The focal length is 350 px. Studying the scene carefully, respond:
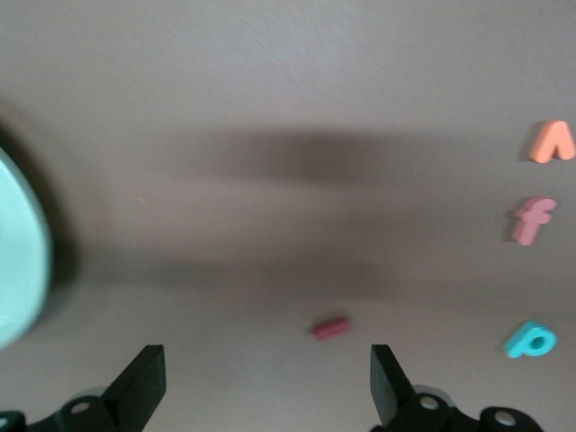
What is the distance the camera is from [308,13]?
0.19 meters

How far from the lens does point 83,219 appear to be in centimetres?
24.0

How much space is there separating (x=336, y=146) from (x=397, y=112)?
0.04 metres

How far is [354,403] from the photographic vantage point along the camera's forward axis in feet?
0.96

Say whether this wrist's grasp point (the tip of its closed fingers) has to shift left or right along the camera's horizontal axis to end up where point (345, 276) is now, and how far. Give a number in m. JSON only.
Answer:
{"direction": "right", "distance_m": 0.049}

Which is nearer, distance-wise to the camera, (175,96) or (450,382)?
(175,96)

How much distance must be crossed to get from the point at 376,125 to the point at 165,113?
13.1 cm

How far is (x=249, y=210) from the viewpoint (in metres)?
0.23

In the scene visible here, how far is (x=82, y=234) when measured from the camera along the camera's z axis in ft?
0.80

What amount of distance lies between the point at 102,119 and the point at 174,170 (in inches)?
2.09

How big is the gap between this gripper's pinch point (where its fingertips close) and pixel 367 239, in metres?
0.11

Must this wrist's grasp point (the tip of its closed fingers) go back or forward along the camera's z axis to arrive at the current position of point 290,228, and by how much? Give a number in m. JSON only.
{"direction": "forward", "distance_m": 0.075}

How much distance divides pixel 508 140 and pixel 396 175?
2.80 inches

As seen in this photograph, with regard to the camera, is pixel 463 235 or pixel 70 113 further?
pixel 463 235

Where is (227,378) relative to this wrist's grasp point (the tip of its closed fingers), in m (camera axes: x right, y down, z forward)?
(-0.042, 0.069, 0.124)

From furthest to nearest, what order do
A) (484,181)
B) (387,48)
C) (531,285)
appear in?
1. (531,285)
2. (484,181)
3. (387,48)

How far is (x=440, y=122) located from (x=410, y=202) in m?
0.05

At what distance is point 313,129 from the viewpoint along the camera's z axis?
0.708ft

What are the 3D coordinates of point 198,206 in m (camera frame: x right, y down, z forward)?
(-0.062, -0.009, 0.236)

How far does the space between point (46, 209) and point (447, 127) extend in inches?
10.65

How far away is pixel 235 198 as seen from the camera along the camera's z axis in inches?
9.17

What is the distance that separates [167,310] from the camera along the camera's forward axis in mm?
266

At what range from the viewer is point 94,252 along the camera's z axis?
249 mm

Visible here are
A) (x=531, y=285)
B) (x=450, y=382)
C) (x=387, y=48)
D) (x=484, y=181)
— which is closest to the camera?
(x=387, y=48)

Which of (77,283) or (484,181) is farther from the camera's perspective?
(77,283)

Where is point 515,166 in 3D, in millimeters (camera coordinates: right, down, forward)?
(143, -34, 221)

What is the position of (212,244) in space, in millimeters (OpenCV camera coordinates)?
(-55, 17, 245)
